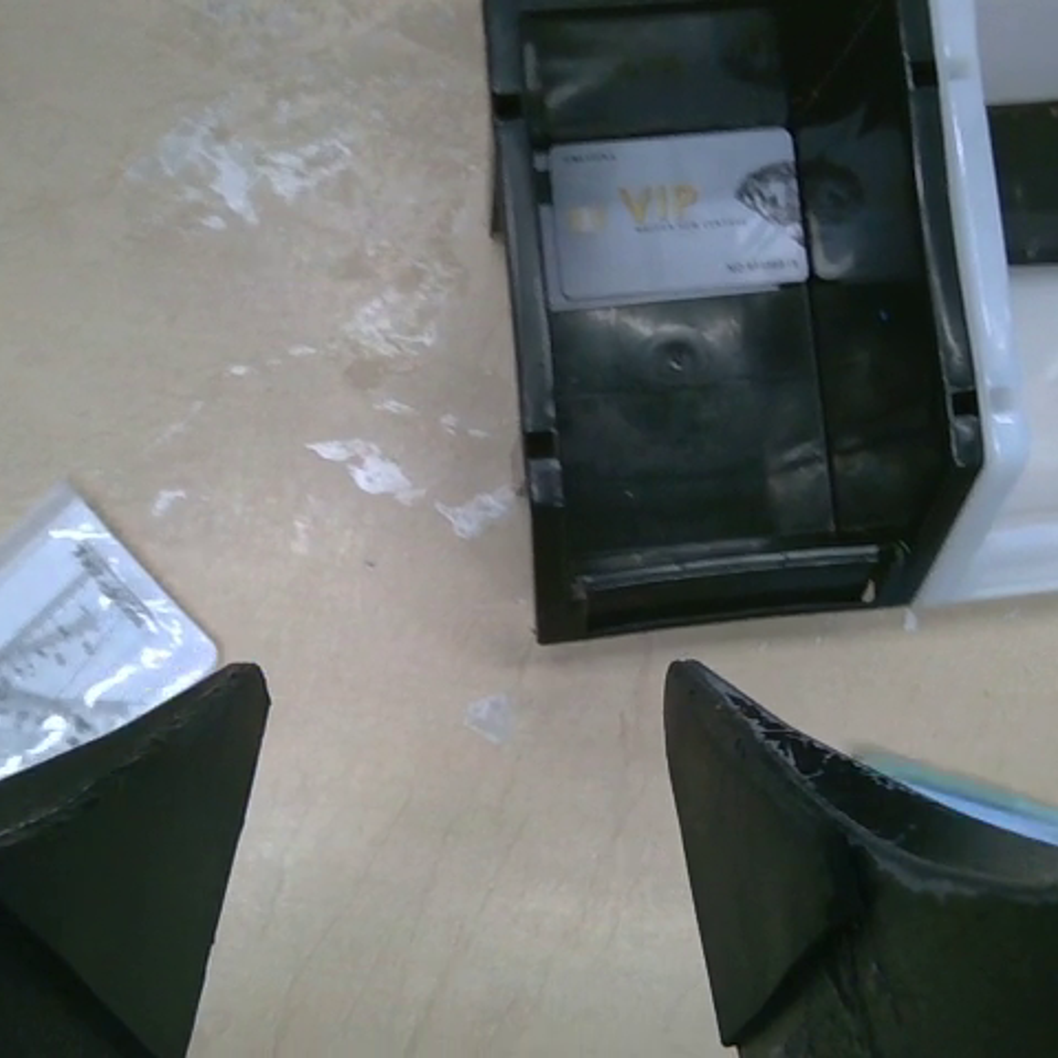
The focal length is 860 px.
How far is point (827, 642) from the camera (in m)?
0.299
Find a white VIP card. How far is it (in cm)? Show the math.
Pixel: (666, 219)
Endpoints: (665, 138), (680, 298)
Span in pixels = √((680 − 665)² + (298 − 138)²) = 161 px
Physical span ≈ 5.6 cm
Distance = focal length × physical span ÷ span in pixels = 860 × 5.6 ÷ 161 = 29.9 cm
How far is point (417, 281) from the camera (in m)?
0.300
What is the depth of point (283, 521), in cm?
29.6
